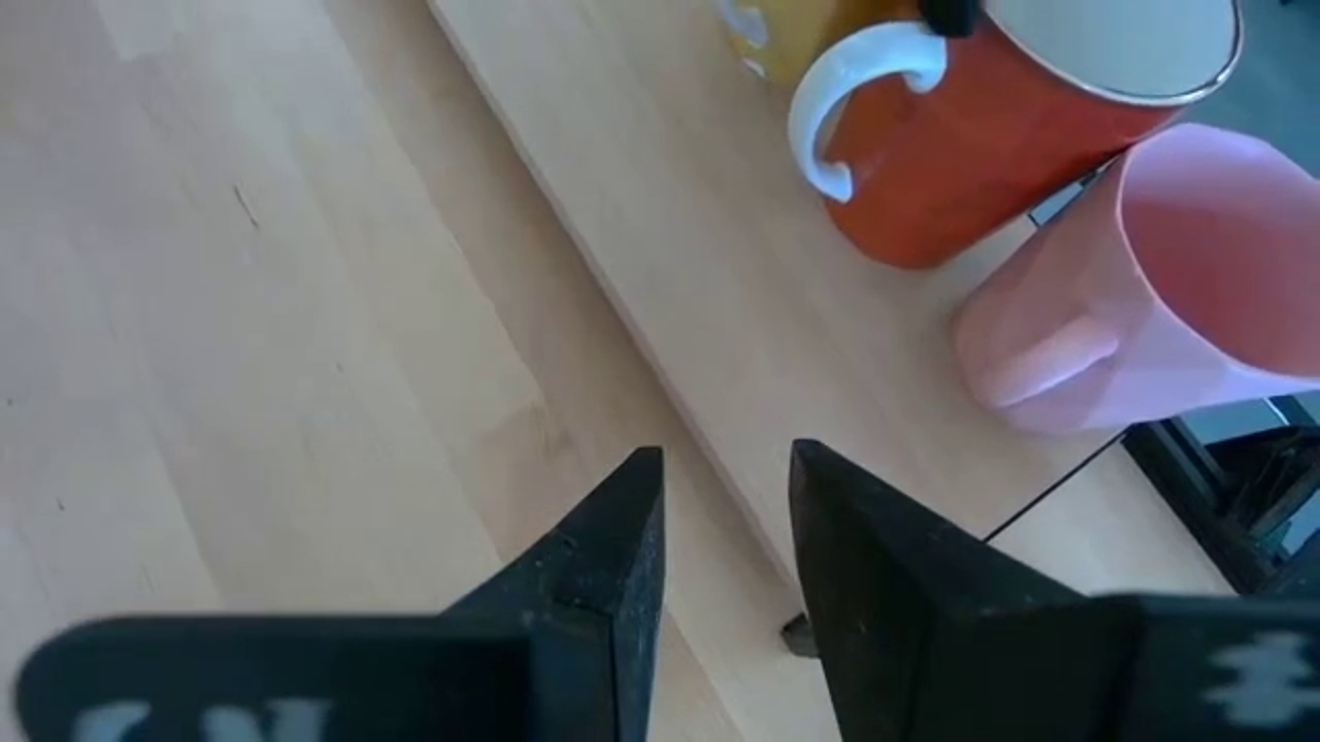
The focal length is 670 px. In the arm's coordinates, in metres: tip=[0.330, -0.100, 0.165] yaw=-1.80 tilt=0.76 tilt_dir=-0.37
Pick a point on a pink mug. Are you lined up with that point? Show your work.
Pink mug: pixel (1143, 320)
Spot straight below the gripper: (626, 583)
Gap right in the image ≈ 0.137 m
Gap up in the image ≈ 0.063 m
Image right, in the arm's axes = (cos(yaw), sin(yaw)) = (cos(-1.80), sin(-1.80)) = (-0.227, -0.974)
Image up, in the arm's axes = (-sin(yaw), cos(yaw)) = (0.974, -0.227)
Move = gap right × image right + gap up × image up = 0.137 × (-0.227, -0.974) + 0.063 × (0.974, -0.227) = (0.030, -0.148) m
Target = tip + move = (0.330, -0.100) + (0.030, -0.148) = (0.360, -0.248) m
Length of the move = √(0.030² + (-0.148)²) = 0.151 m
Lined up (within 0.02 m)? 0.151 ≥ 0.02, so no
